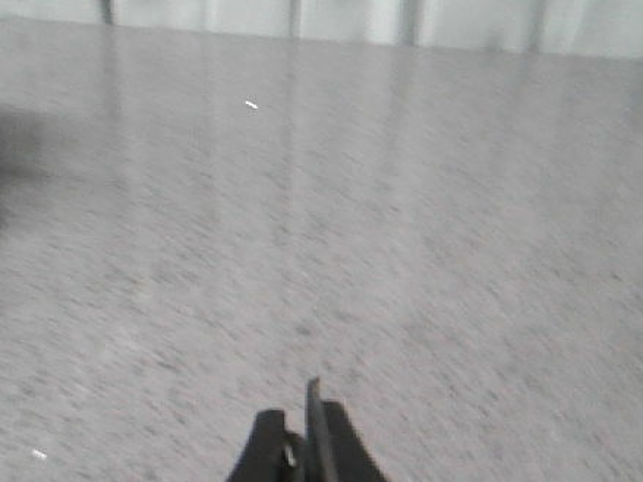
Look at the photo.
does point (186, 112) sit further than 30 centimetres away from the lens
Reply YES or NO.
YES
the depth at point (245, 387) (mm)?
~288 millimetres
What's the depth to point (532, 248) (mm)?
~399 millimetres
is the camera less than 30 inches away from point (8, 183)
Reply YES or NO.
YES
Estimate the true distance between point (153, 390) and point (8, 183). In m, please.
~0.212 metres
